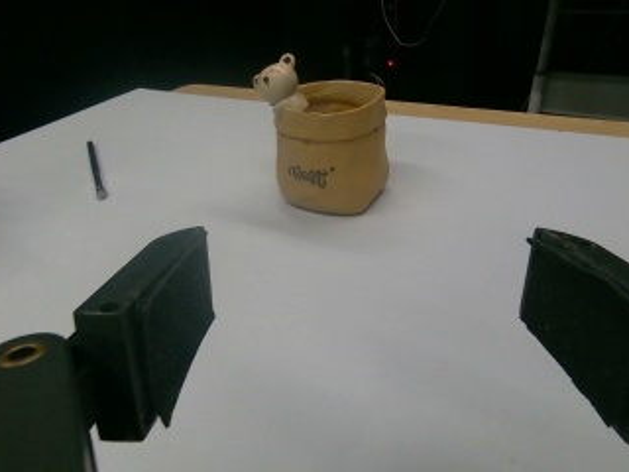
Q: Please tell me the depth of the point at (152, 435) as seen from the camera.
1: 10.5 cm 2: 18.6 cm 3: 5.9 cm
A: 2
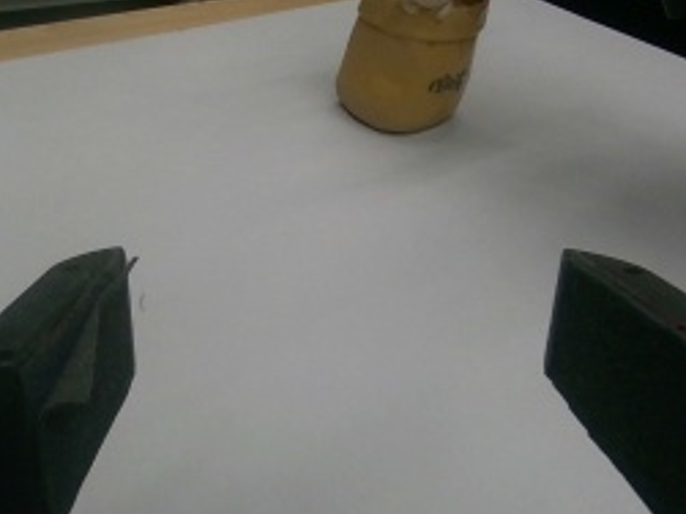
Q: Please tell me the depth of the point at (102, 236) as seen from the camera.
1: 26.4 cm 2: 49.0 cm
A: 1
